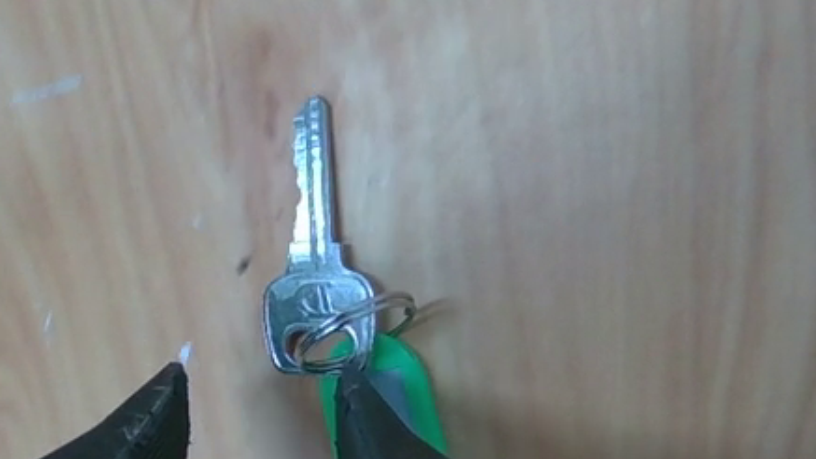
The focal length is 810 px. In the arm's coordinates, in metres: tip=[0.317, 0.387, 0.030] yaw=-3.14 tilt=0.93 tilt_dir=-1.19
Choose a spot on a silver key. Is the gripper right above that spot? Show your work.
Silver key: at (312, 237)
Where the gripper would land: (281, 376)
Error right in the picture ≈ 0.006 m
Error up in the picture ≈ 0.027 m
Picture right, in the arm's axes = (cos(yaw), sin(yaw)) = (cos(-3.14), sin(-3.14)) = (-1.000, -0.002)
Picture up, in the arm's axes = (-sin(yaw), cos(yaw)) = (0.002, -1.000)
Move = error right · picture right + error up · picture up = 0.006 · (-1.000, -0.002) + 0.027 · (0.002, -1.000) = (-0.006, -0.027) m
Target = tip + move = (0.317, 0.387) + (-0.006, -0.027) = (0.311, 0.360) m
Length of the move = √((-0.006)² + (-0.027)²) = 0.028 m
Lined up (within 0.02 m)? 0.028 ≥ 0.02, so no
